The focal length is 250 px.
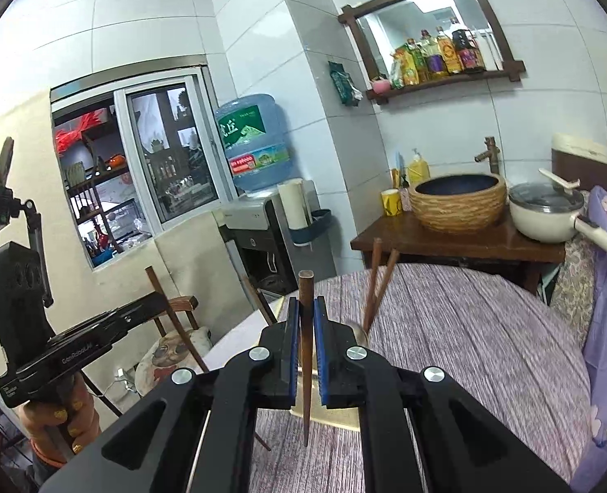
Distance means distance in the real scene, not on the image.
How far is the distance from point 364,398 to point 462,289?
54.4 centimetres

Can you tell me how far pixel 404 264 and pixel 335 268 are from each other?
0.53 metres

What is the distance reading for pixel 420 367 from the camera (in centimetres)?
35.2

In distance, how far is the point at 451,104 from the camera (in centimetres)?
81.3

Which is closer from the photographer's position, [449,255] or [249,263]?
[449,255]

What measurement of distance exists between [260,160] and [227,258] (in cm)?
48.5

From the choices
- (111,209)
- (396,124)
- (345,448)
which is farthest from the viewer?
(396,124)

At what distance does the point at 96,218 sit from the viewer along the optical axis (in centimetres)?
83.0

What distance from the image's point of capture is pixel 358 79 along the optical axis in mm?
981

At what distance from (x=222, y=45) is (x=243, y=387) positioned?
150.9 cm

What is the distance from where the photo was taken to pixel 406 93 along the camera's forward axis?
0.90m

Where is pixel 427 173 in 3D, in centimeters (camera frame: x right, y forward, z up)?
(56.9, 102.1, 33.2)

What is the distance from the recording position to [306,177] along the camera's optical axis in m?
1.04

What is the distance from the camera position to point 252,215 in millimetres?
919

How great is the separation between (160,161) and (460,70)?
4.347ft

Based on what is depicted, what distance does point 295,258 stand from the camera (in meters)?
0.99

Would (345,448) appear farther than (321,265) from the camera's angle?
No

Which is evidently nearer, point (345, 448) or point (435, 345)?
point (345, 448)

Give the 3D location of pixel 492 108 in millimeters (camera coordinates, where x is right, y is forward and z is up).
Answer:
(773, 691, 557)

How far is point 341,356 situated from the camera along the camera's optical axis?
81 mm

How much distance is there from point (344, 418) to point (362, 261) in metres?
0.81

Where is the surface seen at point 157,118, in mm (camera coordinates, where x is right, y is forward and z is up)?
(-676, 907, 581)

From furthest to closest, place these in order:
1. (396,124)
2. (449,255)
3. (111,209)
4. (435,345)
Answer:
(396,124)
(111,209)
(449,255)
(435,345)
